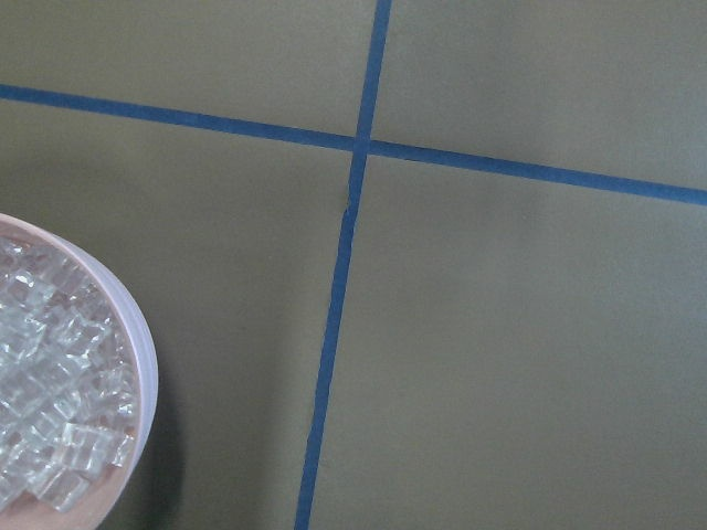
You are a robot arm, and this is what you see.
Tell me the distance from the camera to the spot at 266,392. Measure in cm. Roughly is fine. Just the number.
36

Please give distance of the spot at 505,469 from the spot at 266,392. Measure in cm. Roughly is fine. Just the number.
18

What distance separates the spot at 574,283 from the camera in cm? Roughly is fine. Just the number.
36

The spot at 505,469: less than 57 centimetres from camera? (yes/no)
yes

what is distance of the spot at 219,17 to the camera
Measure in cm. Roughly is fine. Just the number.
36

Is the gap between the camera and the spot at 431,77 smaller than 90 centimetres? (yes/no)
yes

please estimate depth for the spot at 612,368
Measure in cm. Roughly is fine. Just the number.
36

